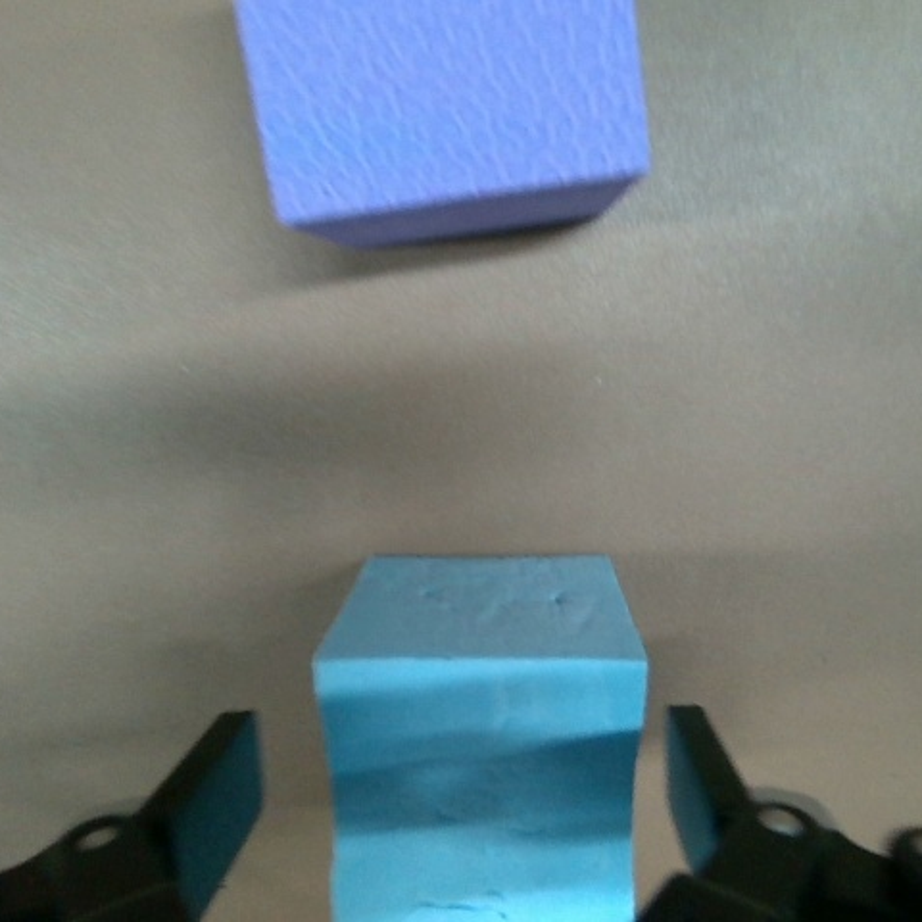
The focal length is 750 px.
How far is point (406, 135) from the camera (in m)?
0.11
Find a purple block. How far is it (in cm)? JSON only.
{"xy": [438, 118], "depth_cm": 11.3}
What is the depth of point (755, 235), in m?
0.17
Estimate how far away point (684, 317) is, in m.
0.18
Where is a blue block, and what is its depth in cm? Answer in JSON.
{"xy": [477, 740], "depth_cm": 13.4}
